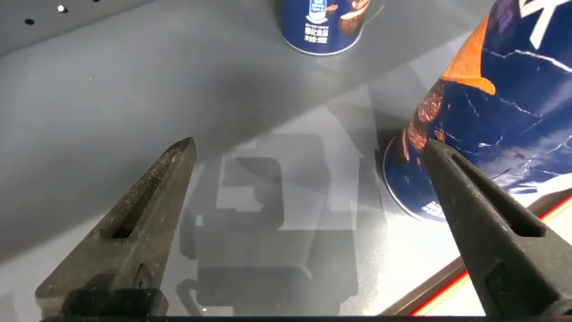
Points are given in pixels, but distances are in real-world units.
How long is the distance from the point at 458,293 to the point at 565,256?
0.09 metres

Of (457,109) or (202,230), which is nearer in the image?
(457,109)

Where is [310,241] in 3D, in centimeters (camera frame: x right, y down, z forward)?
(1.4, 4.3, 16.1)

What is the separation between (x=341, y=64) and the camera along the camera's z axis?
8.26 inches

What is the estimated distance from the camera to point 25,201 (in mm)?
164

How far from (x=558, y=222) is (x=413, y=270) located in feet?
0.29

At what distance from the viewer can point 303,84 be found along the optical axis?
0.20 m

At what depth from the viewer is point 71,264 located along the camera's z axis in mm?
68

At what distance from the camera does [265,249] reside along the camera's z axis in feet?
0.52

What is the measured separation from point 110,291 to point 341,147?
0.15m

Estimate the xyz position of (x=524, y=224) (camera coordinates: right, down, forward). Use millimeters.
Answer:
(68, 17, 82)

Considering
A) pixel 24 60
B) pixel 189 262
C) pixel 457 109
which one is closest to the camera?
pixel 457 109

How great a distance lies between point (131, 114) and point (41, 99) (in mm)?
63

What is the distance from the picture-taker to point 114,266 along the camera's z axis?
6.8 centimetres

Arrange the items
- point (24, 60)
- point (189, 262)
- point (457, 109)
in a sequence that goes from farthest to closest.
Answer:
1. point (24, 60)
2. point (189, 262)
3. point (457, 109)

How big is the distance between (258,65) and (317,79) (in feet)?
0.14

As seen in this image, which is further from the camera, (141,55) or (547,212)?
(141,55)

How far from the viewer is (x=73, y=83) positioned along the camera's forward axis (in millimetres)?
196

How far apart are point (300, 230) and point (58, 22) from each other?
0.23m

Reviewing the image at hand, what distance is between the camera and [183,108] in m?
0.19

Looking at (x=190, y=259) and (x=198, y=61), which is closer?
(x=190, y=259)

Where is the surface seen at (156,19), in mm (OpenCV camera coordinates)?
(-99, -111, 220)

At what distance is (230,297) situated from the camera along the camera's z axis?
0.15 metres
